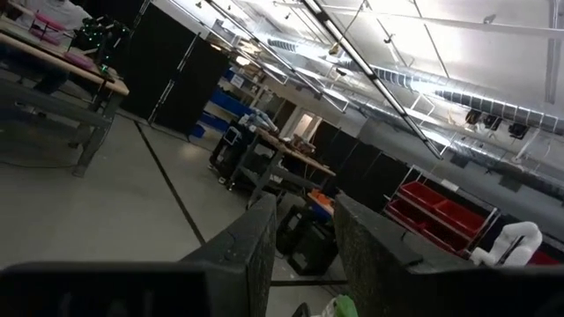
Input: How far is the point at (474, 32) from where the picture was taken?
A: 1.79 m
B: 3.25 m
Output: B
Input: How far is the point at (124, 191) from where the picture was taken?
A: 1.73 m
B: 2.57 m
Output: B
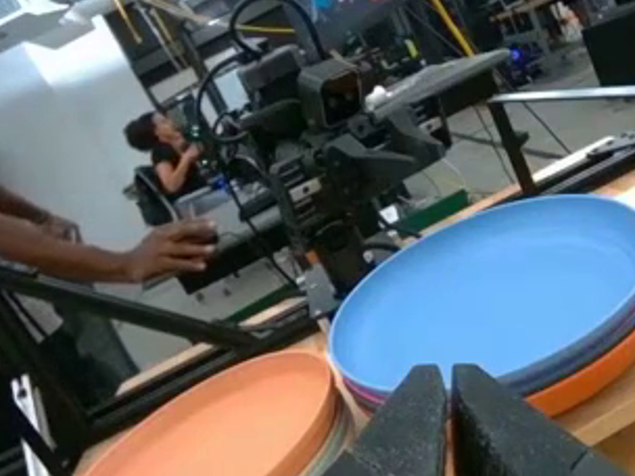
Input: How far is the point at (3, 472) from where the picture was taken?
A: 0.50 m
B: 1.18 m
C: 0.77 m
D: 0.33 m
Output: C
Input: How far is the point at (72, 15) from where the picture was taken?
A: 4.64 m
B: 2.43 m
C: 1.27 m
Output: A
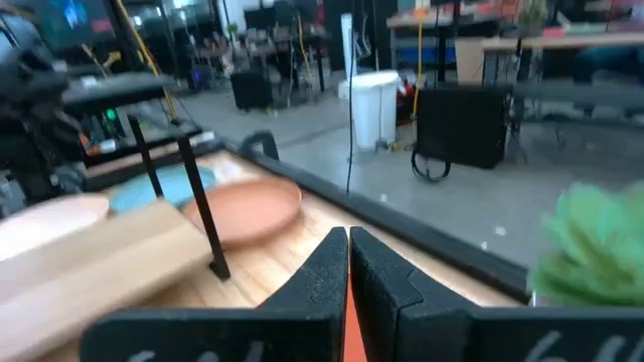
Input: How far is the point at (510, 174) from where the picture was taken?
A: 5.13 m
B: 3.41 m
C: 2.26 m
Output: C
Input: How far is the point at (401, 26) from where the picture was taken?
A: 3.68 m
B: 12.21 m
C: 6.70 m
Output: A
